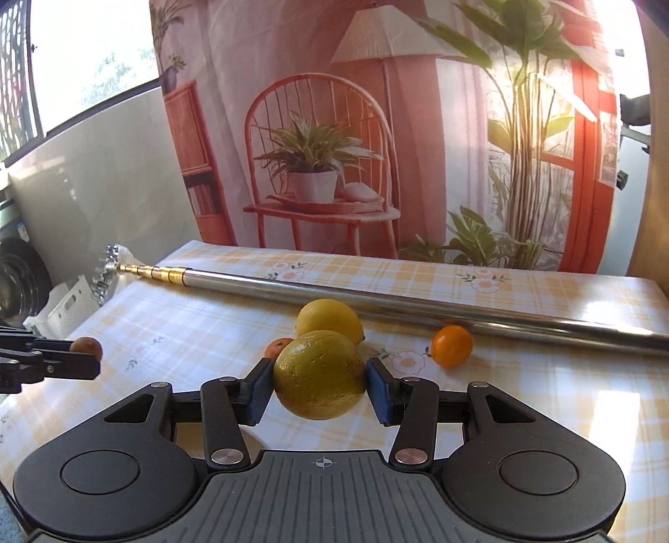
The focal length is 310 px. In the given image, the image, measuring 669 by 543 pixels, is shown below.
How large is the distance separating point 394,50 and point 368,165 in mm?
281

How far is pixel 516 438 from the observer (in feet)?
0.186

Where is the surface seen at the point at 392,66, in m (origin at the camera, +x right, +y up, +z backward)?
(0.146, 0.466, -0.509)

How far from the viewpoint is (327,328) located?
281mm

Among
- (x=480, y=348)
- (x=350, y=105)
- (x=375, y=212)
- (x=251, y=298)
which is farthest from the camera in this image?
(x=375, y=212)

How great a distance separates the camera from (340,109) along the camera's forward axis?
622 mm

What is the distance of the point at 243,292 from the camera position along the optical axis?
1.349 feet

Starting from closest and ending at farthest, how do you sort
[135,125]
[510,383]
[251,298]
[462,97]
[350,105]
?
[510,383]
[251,298]
[462,97]
[350,105]
[135,125]

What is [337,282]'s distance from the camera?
422 millimetres

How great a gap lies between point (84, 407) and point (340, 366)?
344 mm

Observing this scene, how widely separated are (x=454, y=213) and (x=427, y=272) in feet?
1.045

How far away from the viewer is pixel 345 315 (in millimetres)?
287

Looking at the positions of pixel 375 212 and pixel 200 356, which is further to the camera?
pixel 375 212

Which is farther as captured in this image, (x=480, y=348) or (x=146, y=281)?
(x=146, y=281)

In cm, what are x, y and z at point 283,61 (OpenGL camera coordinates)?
(-9.1, 55.6, -59.8)

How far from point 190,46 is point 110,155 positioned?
66.1 cm

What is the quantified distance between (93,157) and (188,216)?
1.829ft

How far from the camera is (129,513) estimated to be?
0.120 feet

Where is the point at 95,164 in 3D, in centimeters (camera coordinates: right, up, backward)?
(-99.6, 56.6, -103.2)

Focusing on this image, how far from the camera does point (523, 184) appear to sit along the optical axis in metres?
0.520

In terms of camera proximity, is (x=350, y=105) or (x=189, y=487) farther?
(x=350, y=105)

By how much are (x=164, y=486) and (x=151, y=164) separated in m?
1.431

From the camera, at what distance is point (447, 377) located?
0.849ft
